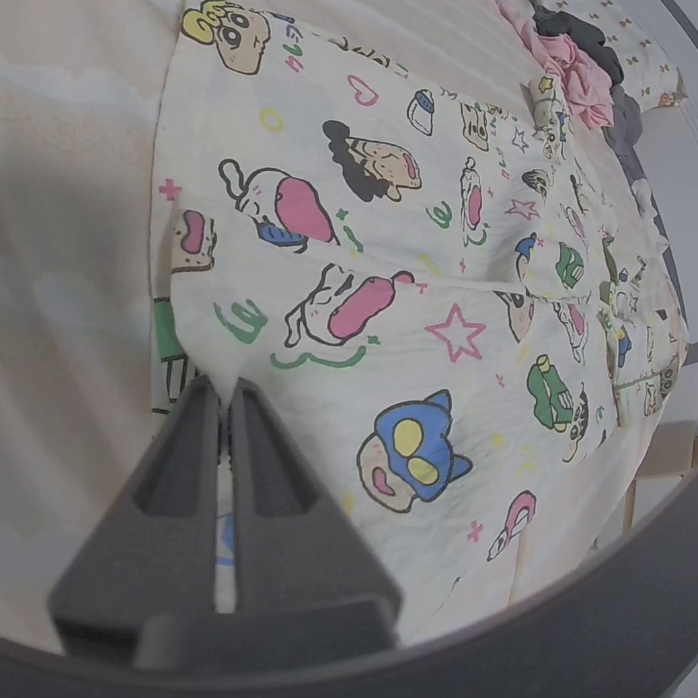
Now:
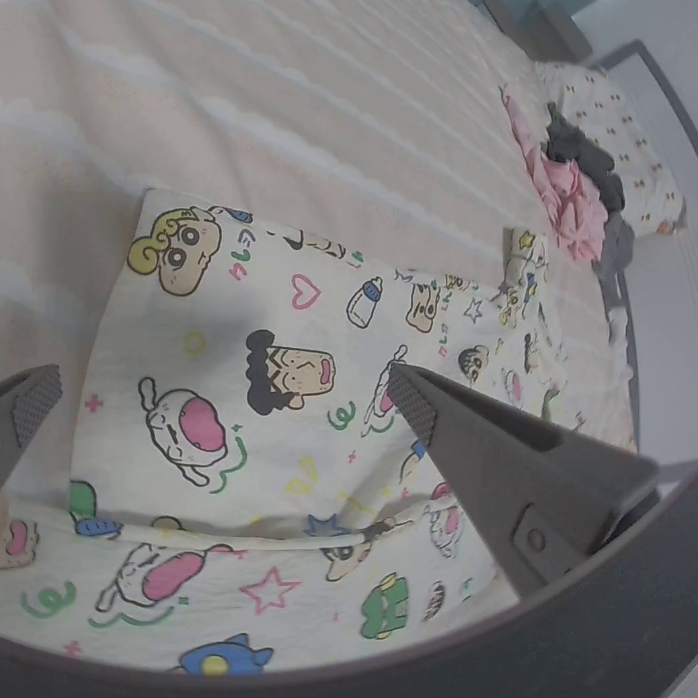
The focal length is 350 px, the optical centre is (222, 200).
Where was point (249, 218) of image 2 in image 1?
[290, 19]
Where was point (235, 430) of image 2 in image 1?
[341, 218]
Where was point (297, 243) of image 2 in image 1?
[343, 46]
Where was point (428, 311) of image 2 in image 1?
[480, 132]
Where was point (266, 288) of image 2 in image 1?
[326, 83]
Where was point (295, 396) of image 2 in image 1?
[390, 185]
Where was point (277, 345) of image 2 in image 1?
[354, 137]
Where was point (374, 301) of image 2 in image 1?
[429, 112]
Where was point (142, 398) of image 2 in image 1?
[227, 183]
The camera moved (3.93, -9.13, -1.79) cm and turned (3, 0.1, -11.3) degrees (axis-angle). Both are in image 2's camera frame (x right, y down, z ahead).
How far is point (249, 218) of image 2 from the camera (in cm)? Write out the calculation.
In image 1: (290, 19)
Lens distortion: too large to triangulate
Depth ≈ 20.0 cm
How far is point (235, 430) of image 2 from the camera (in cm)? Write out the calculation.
In image 1: (341, 218)
Lens distortion: too large to triangulate
Depth ≈ 15.6 cm
